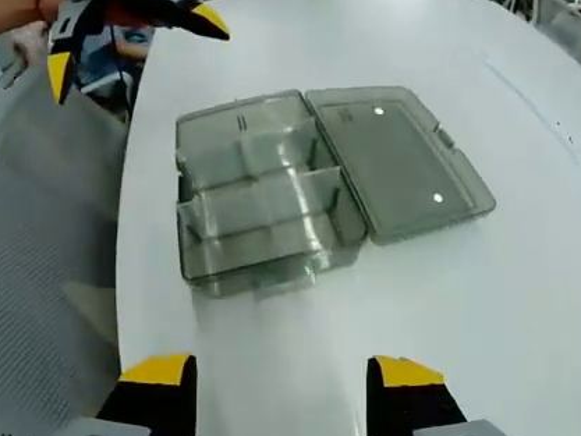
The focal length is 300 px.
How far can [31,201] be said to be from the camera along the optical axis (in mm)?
183

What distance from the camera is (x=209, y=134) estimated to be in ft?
0.854

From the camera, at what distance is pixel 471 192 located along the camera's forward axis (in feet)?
0.681

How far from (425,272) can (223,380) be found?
162 mm

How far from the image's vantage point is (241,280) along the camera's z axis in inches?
6.92

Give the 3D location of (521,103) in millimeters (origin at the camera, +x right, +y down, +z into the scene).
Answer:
(349, -175, 318)

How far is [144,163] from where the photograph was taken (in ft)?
0.913

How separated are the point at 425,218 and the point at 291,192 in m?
0.097

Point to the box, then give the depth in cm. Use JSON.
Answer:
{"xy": [261, 202], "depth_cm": 20.5}

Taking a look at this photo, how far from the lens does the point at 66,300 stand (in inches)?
7.08

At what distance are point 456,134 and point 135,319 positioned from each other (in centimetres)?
35.5

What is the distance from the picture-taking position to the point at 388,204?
0.666 ft

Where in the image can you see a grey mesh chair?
[3, 307]

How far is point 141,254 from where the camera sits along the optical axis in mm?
222

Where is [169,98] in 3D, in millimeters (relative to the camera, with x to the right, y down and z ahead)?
(-158, -159, 342)

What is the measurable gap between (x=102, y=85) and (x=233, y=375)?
3.297 feet

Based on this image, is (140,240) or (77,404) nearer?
(77,404)

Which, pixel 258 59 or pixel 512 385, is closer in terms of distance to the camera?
pixel 512 385

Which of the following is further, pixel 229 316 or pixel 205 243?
pixel 205 243
